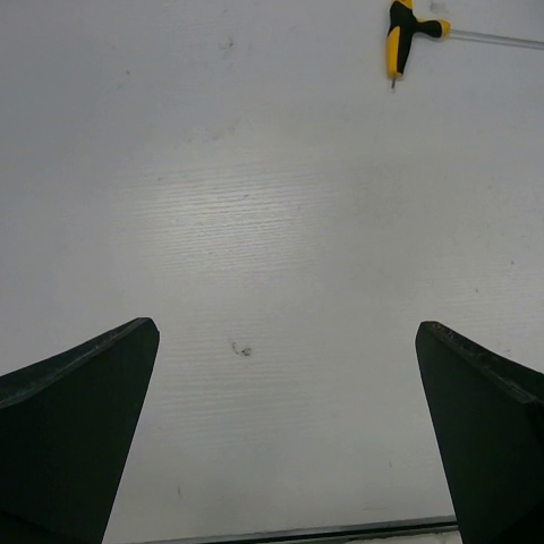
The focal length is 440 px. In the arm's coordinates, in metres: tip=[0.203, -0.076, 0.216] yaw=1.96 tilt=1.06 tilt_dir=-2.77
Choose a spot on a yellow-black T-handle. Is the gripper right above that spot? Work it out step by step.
Yellow-black T-handle: pixel (404, 23)
Going straight down, the gripper lands at: (290, 345)
Offset right in the image: about 0.097 m
Offset up in the image: about 0.279 m
Image right, in the arm's axes = (cos(yaw), sin(yaw)) = (cos(1.96), sin(1.96)) = (-0.379, 0.925)
Image up, in the arm's axes = (-sin(yaw), cos(yaw)) = (-0.925, -0.379)
Move = offset right * image right + offset up * image up = 0.097 * (-0.379, 0.925) + 0.279 * (-0.925, -0.379) = (-0.295, -0.016) m
New position = tip + move = (0.203, -0.076) + (-0.295, -0.016) = (-0.092, -0.092) m
Distance to move = sqrt((-0.295)^2 + (-0.016)^2) = 0.295 m
Lined up (within 0.02 m)? 0.295 >= 0.02, so no
